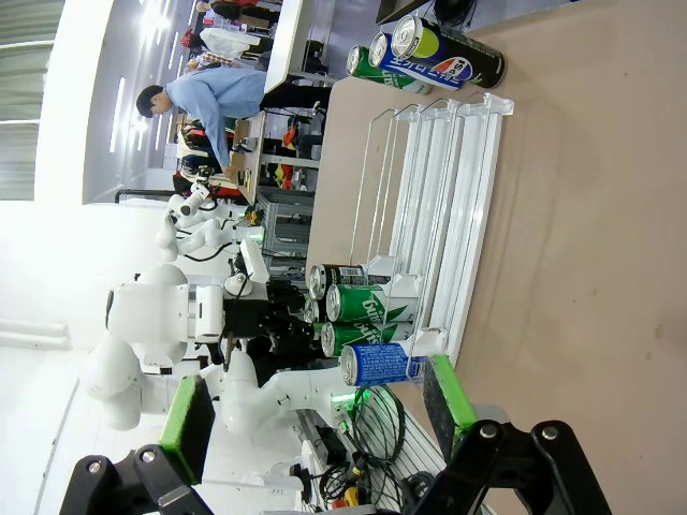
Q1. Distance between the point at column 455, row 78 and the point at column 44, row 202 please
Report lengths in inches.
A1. 170.6

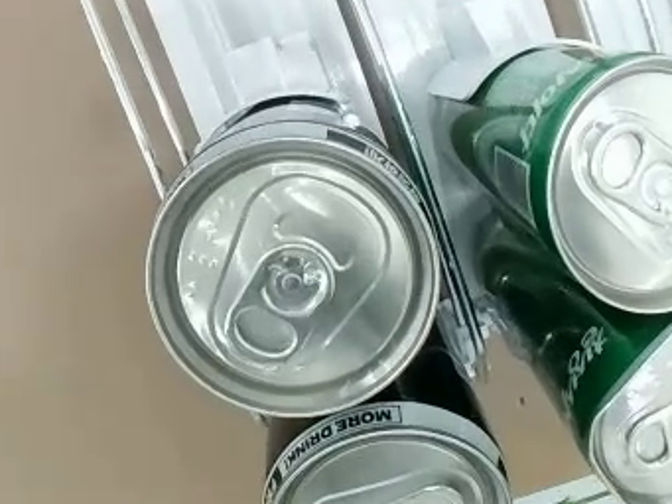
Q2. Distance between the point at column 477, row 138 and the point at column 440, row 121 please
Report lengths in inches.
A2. 2.5

